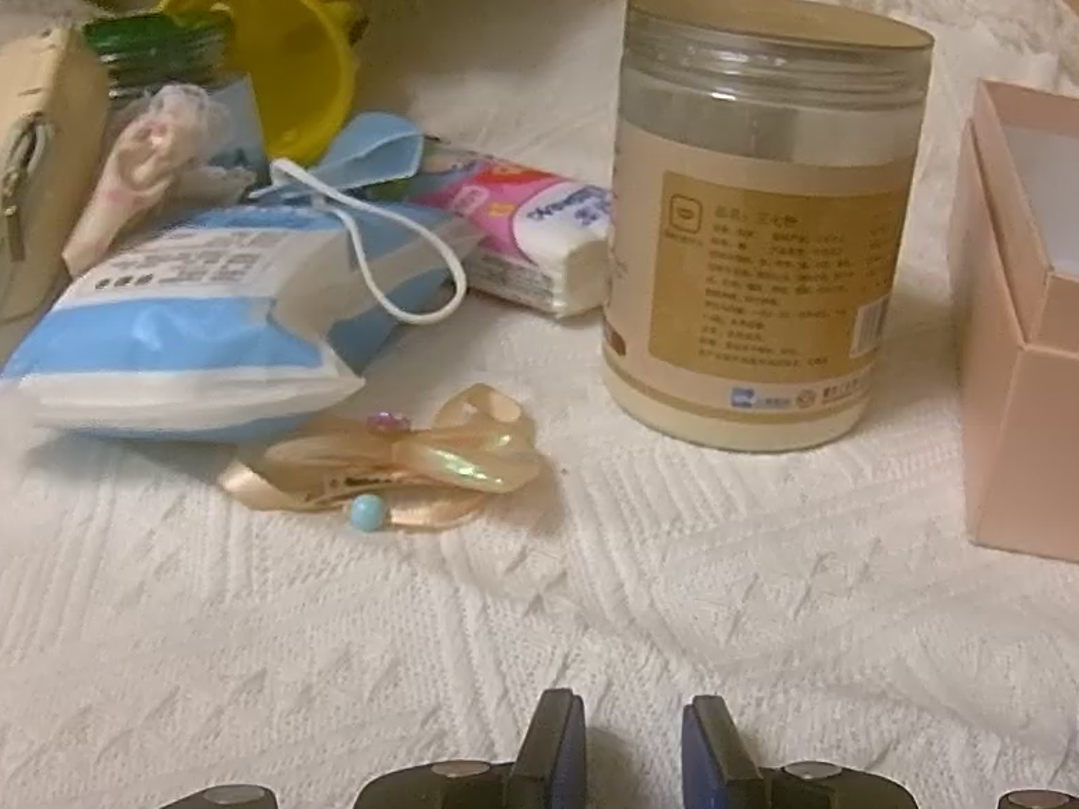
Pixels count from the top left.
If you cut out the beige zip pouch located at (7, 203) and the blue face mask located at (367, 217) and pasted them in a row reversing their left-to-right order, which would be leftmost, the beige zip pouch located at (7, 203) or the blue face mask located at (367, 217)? the blue face mask
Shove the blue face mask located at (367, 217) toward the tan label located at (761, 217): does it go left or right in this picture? right
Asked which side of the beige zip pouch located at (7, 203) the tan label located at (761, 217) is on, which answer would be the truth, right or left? right
